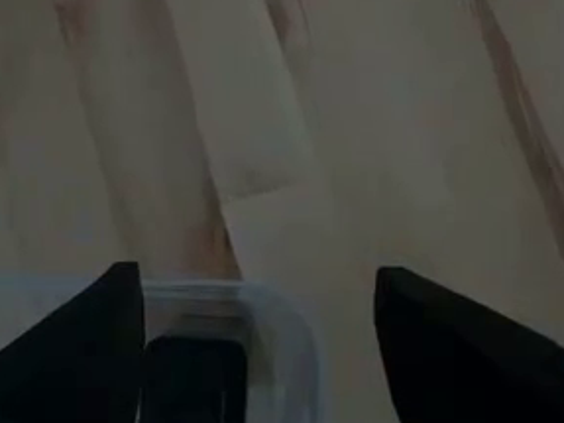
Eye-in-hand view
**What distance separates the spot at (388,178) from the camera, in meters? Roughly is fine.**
Around 0.28 meters.

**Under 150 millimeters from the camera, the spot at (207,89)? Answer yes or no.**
No.

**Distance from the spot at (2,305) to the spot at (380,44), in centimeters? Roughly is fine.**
Around 20 centimeters.

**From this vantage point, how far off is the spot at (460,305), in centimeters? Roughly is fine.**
Around 9 centimeters.

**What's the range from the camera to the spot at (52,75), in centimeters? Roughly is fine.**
Around 28 centimeters.

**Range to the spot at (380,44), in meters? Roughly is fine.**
Around 0.28 meters.

